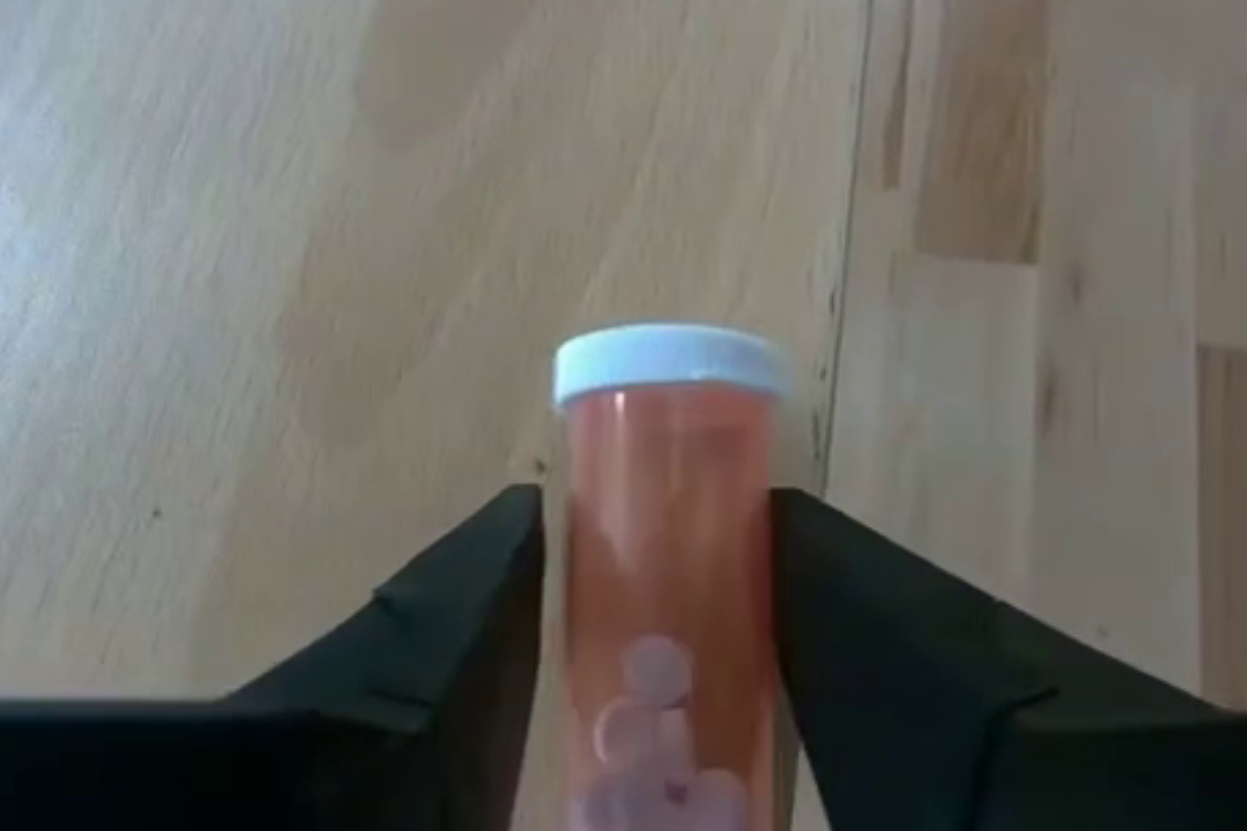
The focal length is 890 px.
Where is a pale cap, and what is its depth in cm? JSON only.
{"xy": [668, 362], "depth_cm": 9.3}
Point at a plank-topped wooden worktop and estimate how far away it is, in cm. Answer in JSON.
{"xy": [1155, 288], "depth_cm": 26.4}
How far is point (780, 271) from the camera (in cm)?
12.4
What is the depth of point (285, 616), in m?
0.119
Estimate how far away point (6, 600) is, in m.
0.125
